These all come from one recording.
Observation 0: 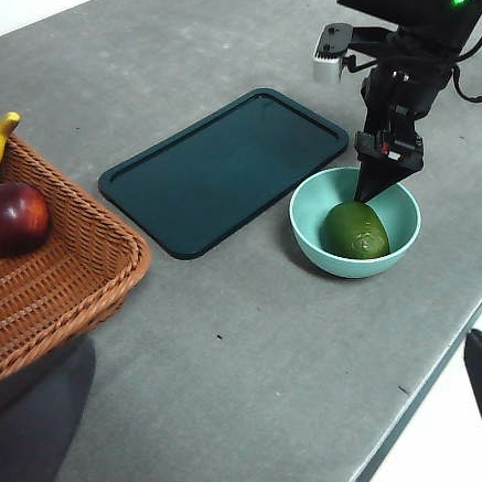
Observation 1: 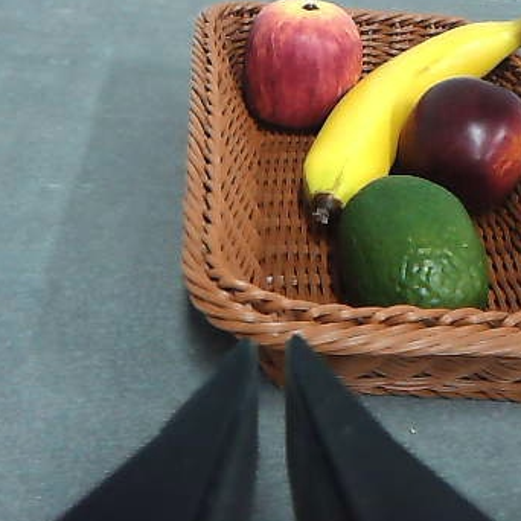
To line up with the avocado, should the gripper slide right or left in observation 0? Right.
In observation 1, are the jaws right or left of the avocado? Left.
